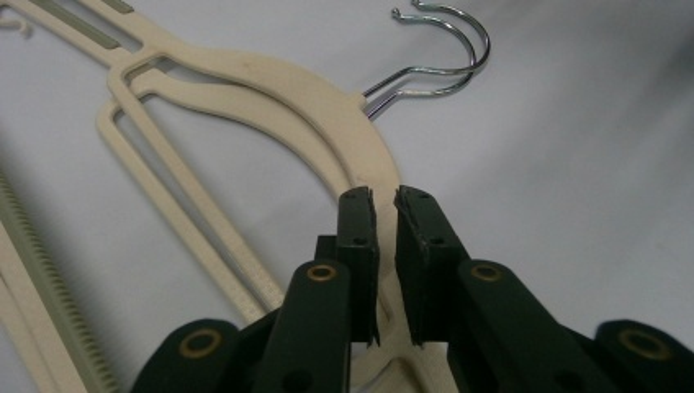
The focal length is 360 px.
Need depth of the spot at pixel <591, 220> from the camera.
I'd say 13.4 cm.
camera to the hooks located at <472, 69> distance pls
Roughly 16.0 cm.
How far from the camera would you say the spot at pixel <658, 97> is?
About 15.9 cm.
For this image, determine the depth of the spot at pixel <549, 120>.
15.2 cm, roughly.
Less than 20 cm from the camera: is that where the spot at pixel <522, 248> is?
Yes
